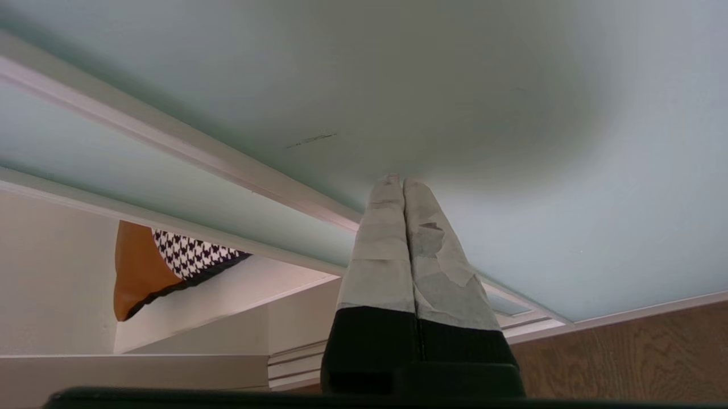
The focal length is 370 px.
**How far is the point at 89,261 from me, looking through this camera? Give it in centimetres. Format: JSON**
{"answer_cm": 80}

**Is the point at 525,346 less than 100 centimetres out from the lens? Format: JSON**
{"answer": true}

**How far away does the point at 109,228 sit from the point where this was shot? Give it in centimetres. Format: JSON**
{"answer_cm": 85}

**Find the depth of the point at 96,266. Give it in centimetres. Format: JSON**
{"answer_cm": 81}

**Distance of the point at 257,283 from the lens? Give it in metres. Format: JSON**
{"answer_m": 0.60}

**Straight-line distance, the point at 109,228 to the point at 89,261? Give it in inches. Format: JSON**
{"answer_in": 3}

